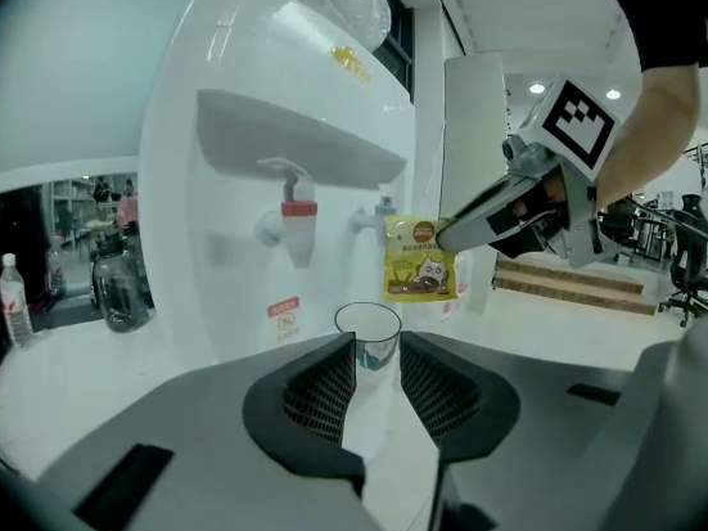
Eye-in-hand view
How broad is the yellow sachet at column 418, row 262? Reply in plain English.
The width of the yellow sachet at column 418, row 262 is 7.7 cm.
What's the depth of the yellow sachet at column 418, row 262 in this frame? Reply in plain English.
Seen from the camera, the yellow sachet at column 418, row 262 lies at a depth of 20.6 cm.
